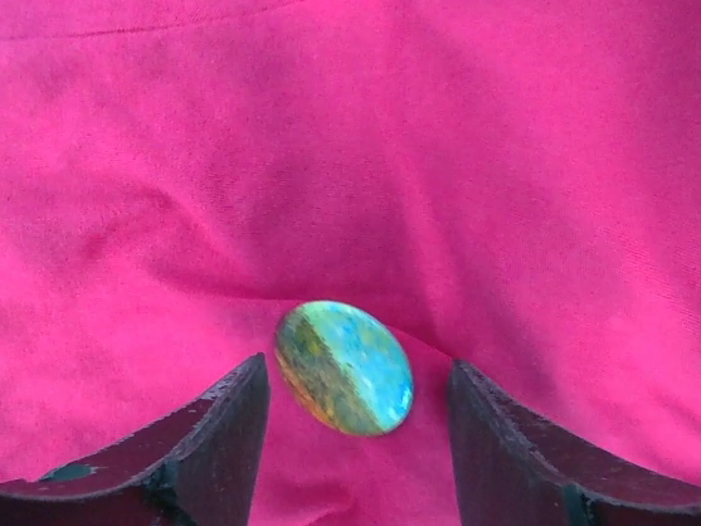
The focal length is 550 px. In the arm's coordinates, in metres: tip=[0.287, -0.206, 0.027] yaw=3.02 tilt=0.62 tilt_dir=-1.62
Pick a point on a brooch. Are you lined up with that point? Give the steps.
Brooch: at (342, 368)
Going straight down, the gripper lands at: (357, 370)
Gap right in the image ≈ -0.004 m
Gap up in the image ≈ 0.005 m
Image right, in the arm's axes = (cos(yaw), sin(yaw)) = (cos(3.02), sin(3.02)) = (-0.993, 0.121)
Image up, in the arm's axes = (-sin(yaw), cos(yaw)) = (-0.121, -0.993)
Move = gap right * image right + gap up * image up = -0.004 * (-0.993, 0.121) + 0.005 * (-0.121, -0.993) = (0.003, -0.005) m
New position = tip + move = (0.287, -0.206) + (0.003, -0.005) = (0.290, -0.211) m
Length of the move = sqrt(0.003^2 + (-0.005)^2) = 0.006 m
Lined up (within 0.02 m)? 0.006 < 0.02, so yes
